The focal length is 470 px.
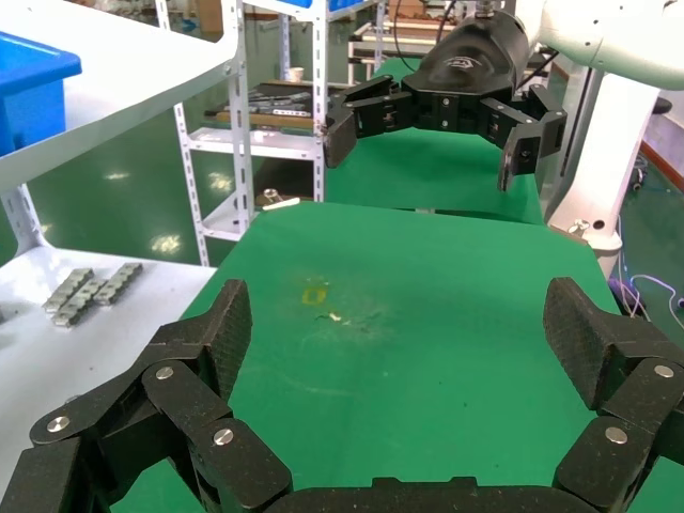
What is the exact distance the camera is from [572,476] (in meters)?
0.074

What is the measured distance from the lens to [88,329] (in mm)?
674

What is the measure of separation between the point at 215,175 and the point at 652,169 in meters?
2.865

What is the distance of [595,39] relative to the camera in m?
0.504

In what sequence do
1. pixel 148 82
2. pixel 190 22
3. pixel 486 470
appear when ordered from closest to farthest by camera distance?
pixel 486 470 → pixel 148 82 → pixel 190 22

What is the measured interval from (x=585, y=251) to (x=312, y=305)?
456 mm

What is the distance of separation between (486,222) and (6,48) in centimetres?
67.7

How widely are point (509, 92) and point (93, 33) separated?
62.4 cm

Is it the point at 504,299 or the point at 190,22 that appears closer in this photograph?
the point at 504,299

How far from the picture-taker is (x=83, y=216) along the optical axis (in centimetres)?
232.9

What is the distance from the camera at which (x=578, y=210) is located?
5.518ft

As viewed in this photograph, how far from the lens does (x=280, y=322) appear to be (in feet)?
1.894

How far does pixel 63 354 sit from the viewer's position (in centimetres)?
63.0

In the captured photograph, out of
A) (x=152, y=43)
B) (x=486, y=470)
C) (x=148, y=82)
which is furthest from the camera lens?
(x=152, y=43)

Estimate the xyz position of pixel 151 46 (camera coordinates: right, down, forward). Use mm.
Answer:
(-265, -293, 661)

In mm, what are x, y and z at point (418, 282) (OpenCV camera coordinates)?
(108, 37, 652)

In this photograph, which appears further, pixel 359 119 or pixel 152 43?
pixel 152 43

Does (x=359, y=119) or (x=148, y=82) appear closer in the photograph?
(x=359, y=119)

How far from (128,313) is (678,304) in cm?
213.0

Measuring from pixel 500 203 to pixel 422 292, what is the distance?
0.819 m

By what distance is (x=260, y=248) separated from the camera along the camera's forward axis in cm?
71.4

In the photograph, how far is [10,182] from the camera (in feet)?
1.168

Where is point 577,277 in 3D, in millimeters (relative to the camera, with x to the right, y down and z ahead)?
(352, 31, 675)
